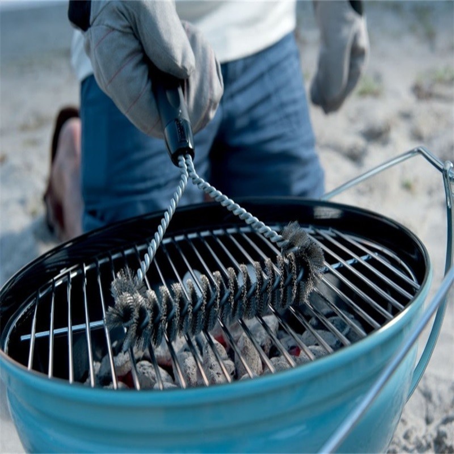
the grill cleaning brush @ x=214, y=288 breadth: 185 mm
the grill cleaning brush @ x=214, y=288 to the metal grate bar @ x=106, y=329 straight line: 110 mm
